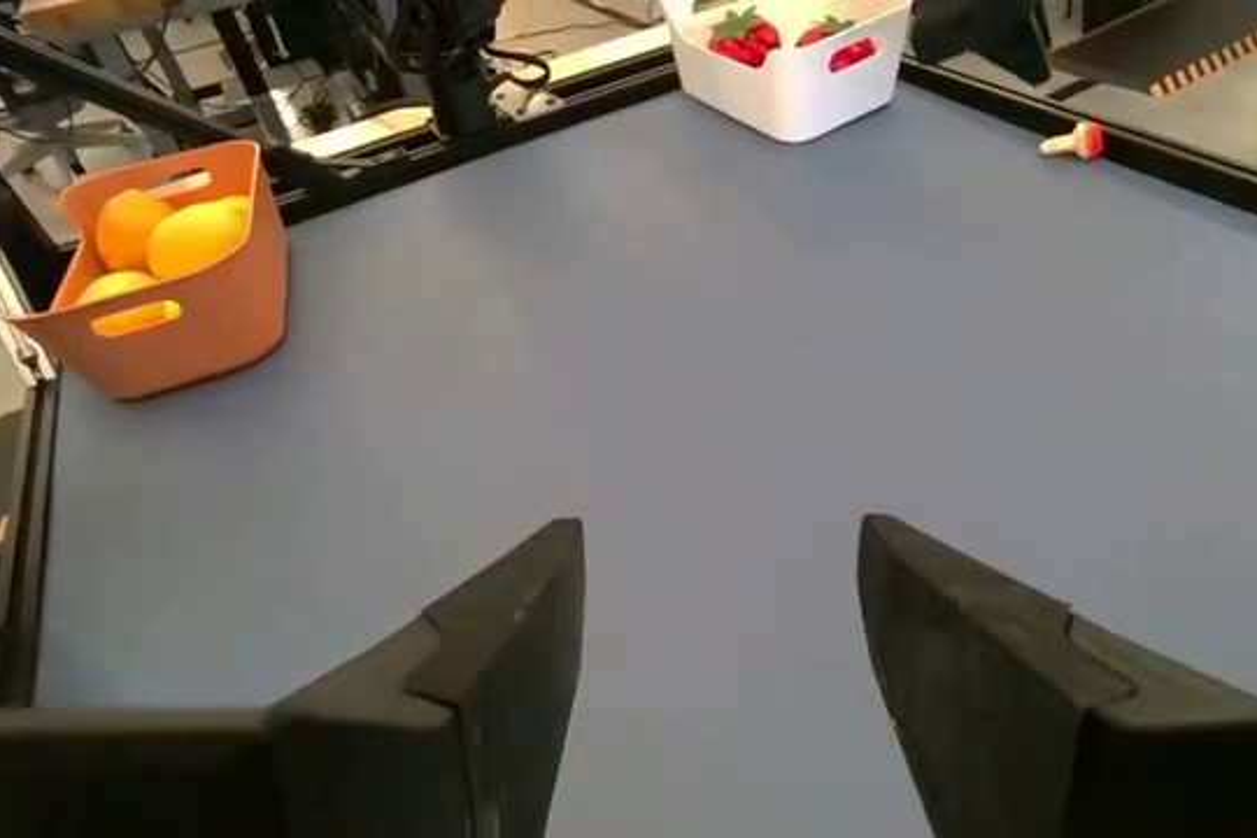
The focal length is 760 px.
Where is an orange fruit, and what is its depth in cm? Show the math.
Pixel: (206, 231)
Edges: (146, 261), (246, 211)
Size in the image = √((246 - 146)² + (261 - 211)²) = 112 px
True size ≈ 7.6 cm
Depth = focal length × true size / size in the image = 760 × 7.6 / 112 = 51.6 cm
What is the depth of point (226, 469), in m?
0.434
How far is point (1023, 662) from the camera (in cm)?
7.0
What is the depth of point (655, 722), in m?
0.293
